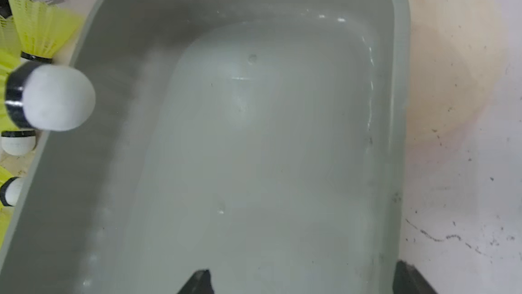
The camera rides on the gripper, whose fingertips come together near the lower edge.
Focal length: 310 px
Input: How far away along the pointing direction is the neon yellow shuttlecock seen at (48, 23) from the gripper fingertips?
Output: About 10.1 in.
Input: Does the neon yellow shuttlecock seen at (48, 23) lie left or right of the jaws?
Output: Left.
